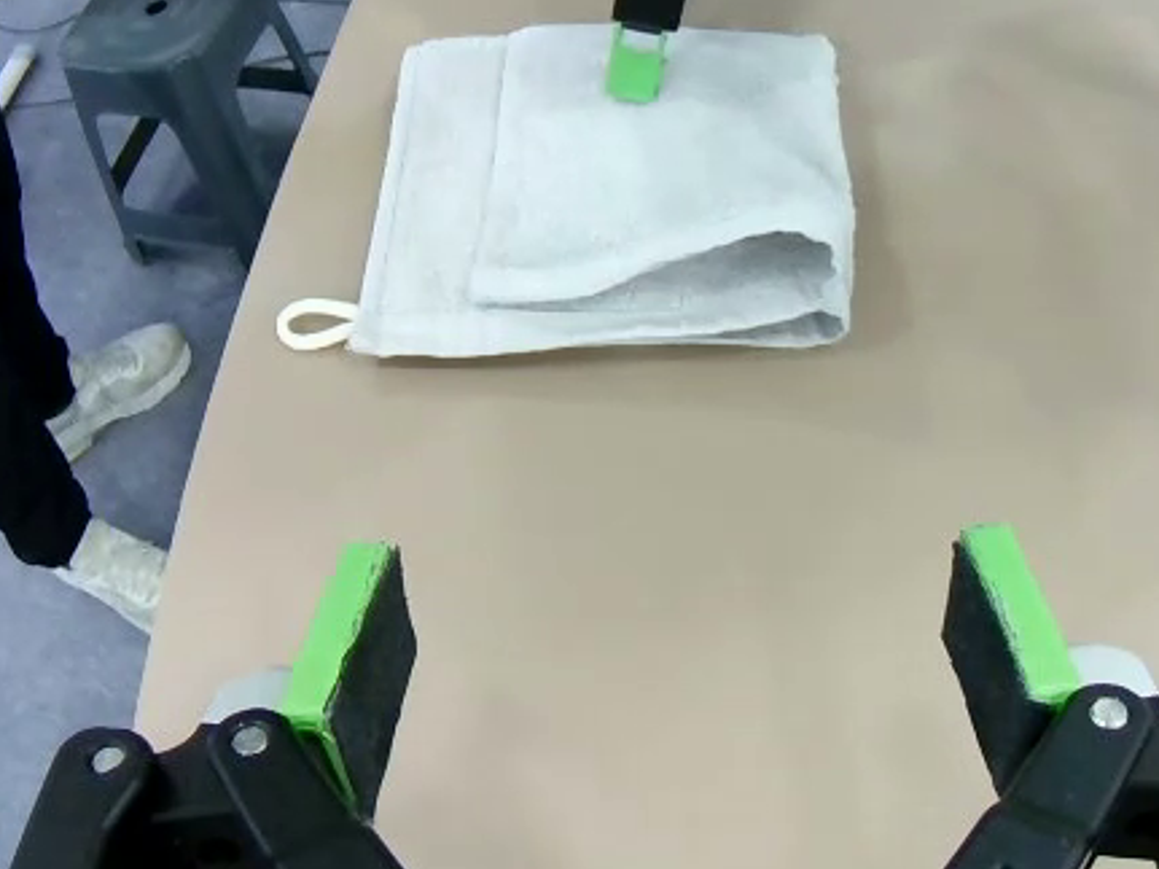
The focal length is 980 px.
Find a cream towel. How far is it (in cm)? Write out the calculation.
Location: (630, 211)
Edge pixels: (384, 195), (849, 180)
Size in the image = sqrt((849 - 384)**2 + (195 - 180)**2) = 465 px
Real size ~ 20.5 cm
Depth = focal length * real size / size in the image = 980 * 20.5 / 465 = 43.2 cm
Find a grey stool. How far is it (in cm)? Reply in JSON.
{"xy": [184, 33], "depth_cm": 114.8}
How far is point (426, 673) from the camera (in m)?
0.307
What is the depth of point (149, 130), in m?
1.472
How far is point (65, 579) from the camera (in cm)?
106.2
